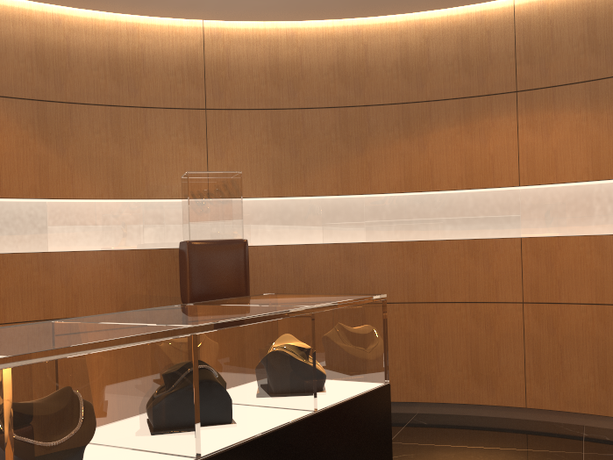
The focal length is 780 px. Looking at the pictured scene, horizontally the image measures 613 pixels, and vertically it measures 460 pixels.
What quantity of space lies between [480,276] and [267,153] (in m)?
2.04

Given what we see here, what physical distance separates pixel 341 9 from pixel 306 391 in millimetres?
4257

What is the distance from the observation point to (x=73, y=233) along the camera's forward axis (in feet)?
20.0

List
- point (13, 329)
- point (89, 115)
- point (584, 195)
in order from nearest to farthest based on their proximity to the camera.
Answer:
point (13, 329) < point (584, 195) < point (89, 115)

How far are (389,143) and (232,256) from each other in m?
1.75

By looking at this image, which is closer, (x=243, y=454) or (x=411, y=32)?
(x=243, y=454)

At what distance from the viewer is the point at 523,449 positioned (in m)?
5.26

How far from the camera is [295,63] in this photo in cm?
662

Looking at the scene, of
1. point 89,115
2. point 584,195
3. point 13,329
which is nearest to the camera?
point 13,329

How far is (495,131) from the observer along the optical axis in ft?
20.4

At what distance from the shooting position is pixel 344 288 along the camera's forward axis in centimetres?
657

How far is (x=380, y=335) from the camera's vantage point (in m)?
3.19

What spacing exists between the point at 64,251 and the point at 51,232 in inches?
7.0

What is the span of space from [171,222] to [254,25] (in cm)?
181

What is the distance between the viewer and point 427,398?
6410mm

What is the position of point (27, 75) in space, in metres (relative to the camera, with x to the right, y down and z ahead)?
(-2.09, -1.15, 5.92)

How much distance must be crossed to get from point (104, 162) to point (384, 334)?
3.69 metres

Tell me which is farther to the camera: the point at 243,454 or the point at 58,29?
the point at 58,29

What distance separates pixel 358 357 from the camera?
3.01 meters

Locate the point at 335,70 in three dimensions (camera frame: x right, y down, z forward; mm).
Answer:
(246, -1346, 6606)

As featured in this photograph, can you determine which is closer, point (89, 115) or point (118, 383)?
point (118, 383)

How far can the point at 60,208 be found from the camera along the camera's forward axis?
6032 mm

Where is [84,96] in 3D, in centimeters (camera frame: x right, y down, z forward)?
(-174, -105, 616)
